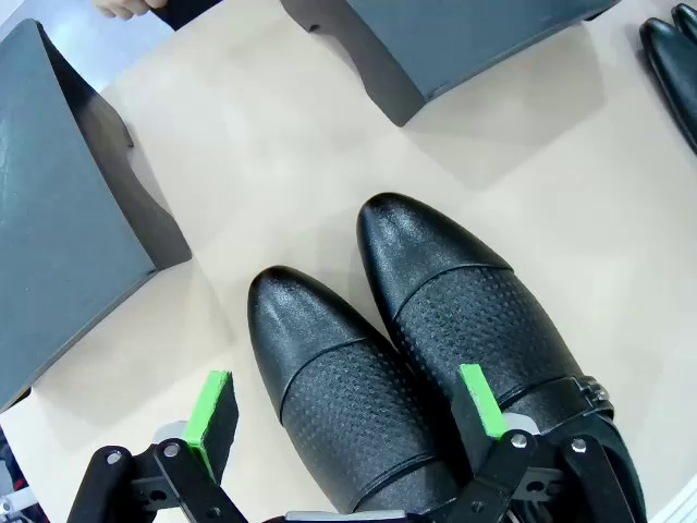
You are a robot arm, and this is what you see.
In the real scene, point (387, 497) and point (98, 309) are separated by 18.9 centimetres, point to point.
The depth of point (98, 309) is 20.3 centimetres.
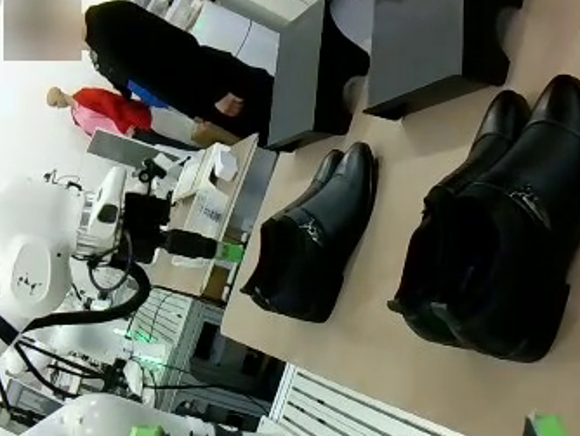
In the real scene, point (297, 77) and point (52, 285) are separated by 57.3 centimetres, point to point.
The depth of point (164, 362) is 206.0 centimetres.
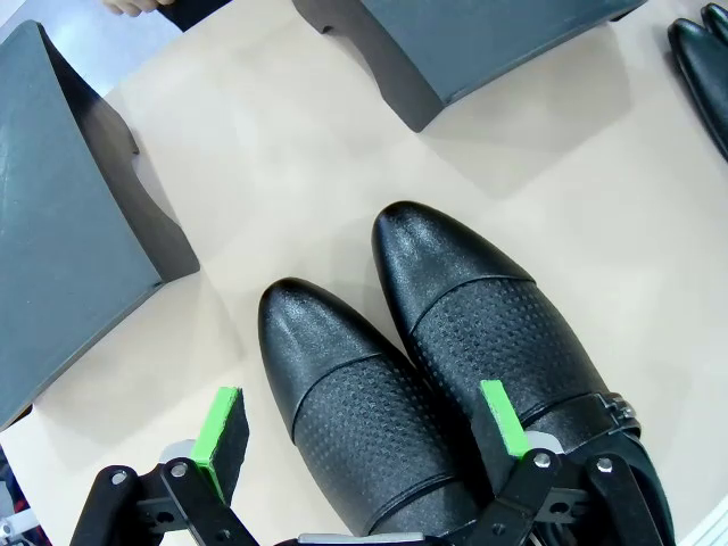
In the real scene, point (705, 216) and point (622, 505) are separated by 27.8 centimetres, point to point.
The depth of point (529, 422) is 15.8 centimetres.
